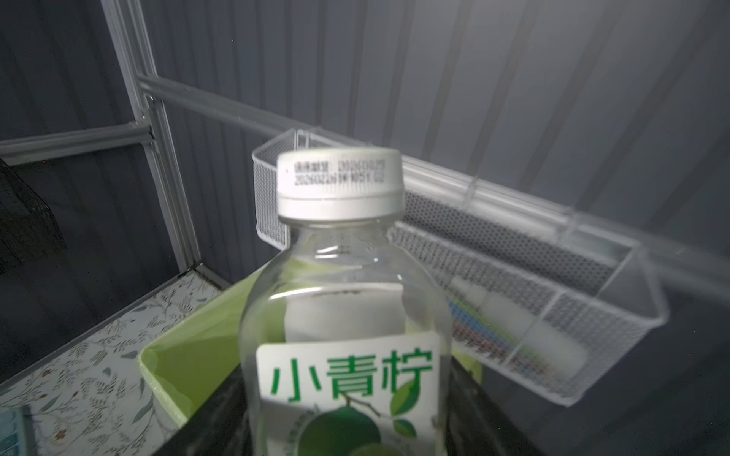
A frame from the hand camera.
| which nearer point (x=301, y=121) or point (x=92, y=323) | Point (x=301, y=121). |
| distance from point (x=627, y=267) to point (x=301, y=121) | 0.41 metres. |
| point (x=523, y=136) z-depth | 0.26 metres. |
